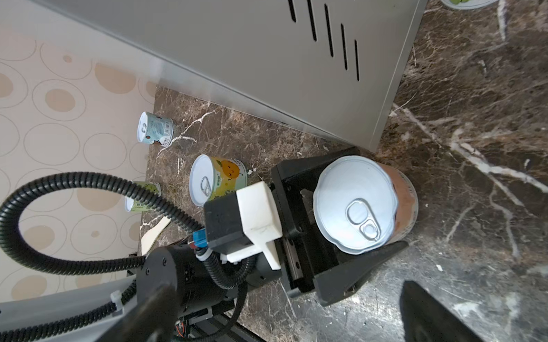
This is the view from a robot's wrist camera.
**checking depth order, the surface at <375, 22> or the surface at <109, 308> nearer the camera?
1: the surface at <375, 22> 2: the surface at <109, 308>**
1: the surface at <375, 22>

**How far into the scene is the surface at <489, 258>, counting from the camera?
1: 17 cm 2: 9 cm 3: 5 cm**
1: 17 cm

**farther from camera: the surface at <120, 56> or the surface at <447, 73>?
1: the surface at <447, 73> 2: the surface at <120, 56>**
1: the surface at <447, 73>

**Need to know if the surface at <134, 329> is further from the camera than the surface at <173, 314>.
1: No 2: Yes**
1: No

